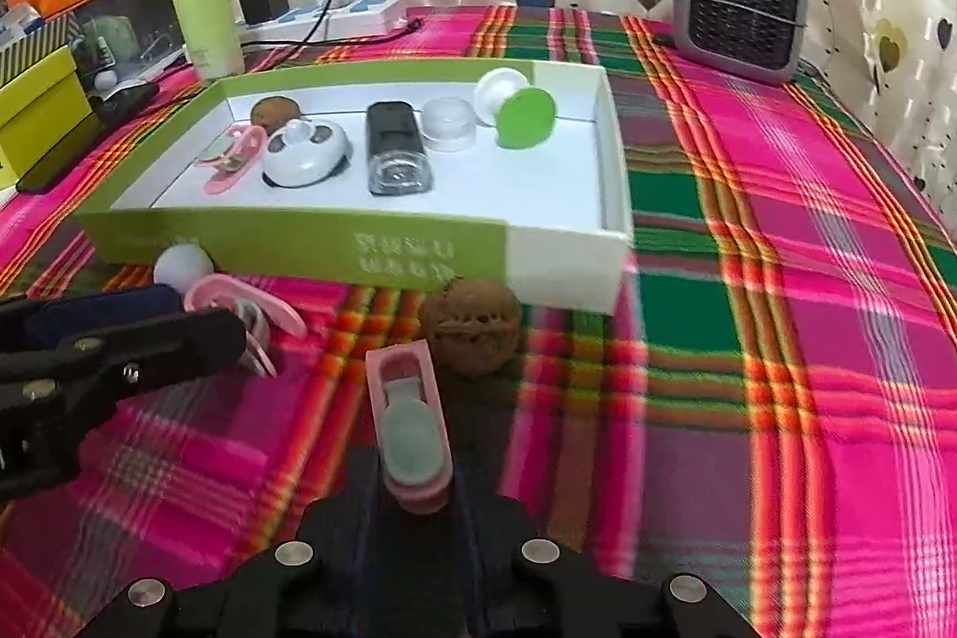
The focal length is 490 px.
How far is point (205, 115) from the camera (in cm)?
26.7
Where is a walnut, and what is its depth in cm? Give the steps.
Position in the image: (472, 322)
Edges: (455, 280), (493, 372)
Apparent span = √((493 - 455)² + (372 - 280)²) = 100 px
Real span ≈ 2.9 cm
Distance = focal length · real span / apparent span = 490 · 2.9 / 100 = 14.2 cm
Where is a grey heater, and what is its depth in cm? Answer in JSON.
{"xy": [739, 20], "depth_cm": 25.4}
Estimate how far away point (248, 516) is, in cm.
12.8
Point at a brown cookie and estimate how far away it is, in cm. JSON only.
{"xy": [270, 112], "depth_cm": 25.0}
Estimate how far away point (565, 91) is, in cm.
22.7
